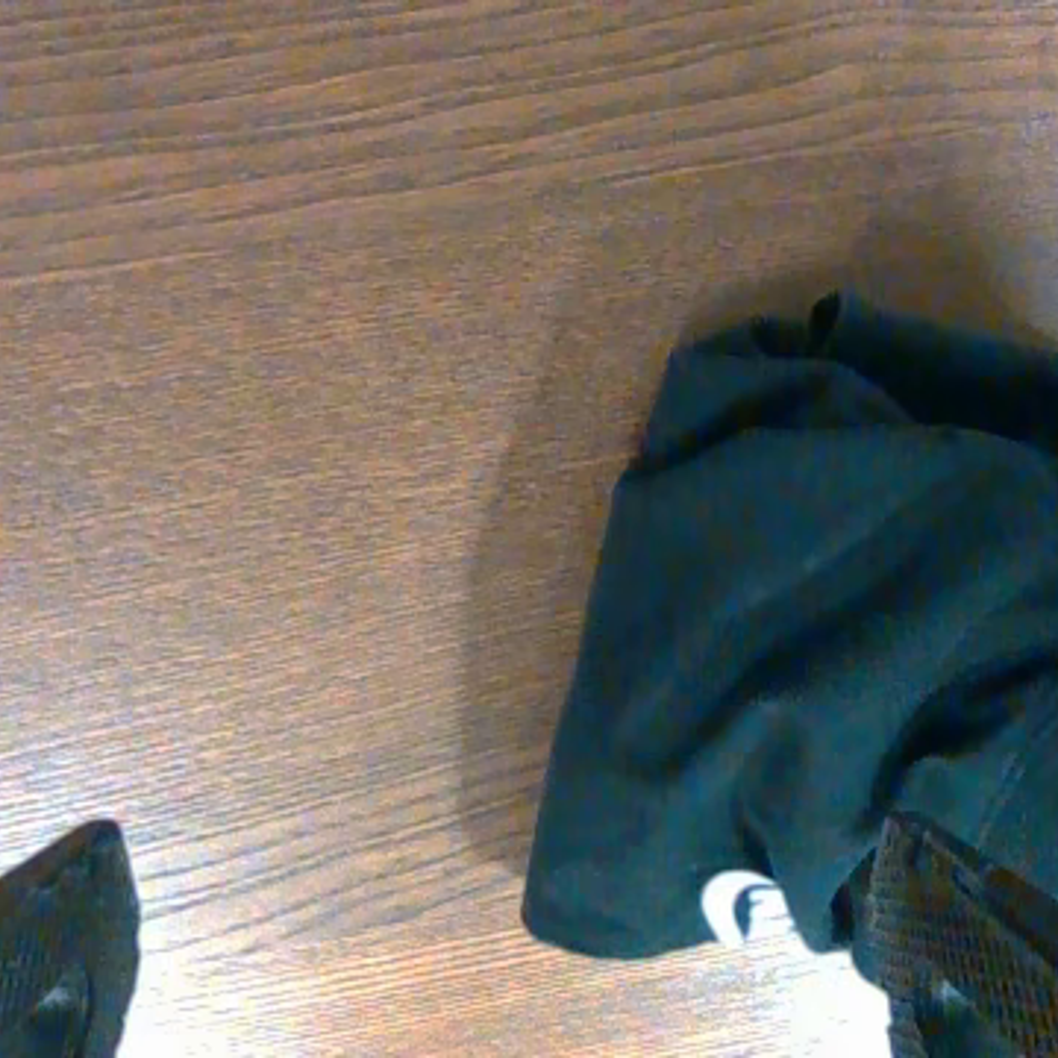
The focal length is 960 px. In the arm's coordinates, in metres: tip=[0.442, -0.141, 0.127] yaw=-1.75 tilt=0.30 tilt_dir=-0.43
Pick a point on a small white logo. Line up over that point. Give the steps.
Small white logo: at (747, 909)
Where the gripper would land: (463, 577)
Gap right in the image ≈ 0.063 m
Gap up in the image ≈ -0.069 m
Image right, in the arm's axes = (cos(yaw), sin(yaw)) = (cos(-1.75), sin(-1.75)) = (-0.178, -0.984)
Image up, in the arm's axes = (-sin(yaw), cos(yaw)) = (0.984, -0.178)
Move = gap right × image right + gap up × image up = 0.063 × (-0.178, -0.984) + (-0.069) × (0.984, -0.178) = (-0.079, -0.050) m
New position = tip + move = (0.442, -0.141) + (-0.079, -0.050) = (0.363, -0.191) m
Distance to move = √((-0.079)² + (-0.050)²) = 0.093 m
Lined up to begin with (within 0.02 m)? 0.093 ≥ 0.02, so no
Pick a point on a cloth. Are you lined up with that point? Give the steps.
Cloth: at (994, 568)
Where the gripper would land: (463, 577)
Gap right in the image ≈ 0.098 m
Gap up in the image ≈ 0.014 m
Image right, in the arm's axes = (cos(yaw), sin(yaw)) = (cos(-1.75), sin(-1.75)) = (-0.178, -0.984)
Image up, in the arm's axes = (-sin(yaw), cos(yaw)) = (0.984, -0.178)
Move = gap right × image right + gap up × image up = 0.098 × (-0.178, -0.984) + 0.014 × (0.984, -0.178) = (-0.004, -0.099) m
New position = tip + move = (0.442, -0.141) + (-0.004, -0.099) = (0.438, -0.240) m
Distance to move = √((-0.004)² + (-0.099)²) = 0.099 m
Lined up (within 0.02 m)? 0.099 ≥ 0.02, so no
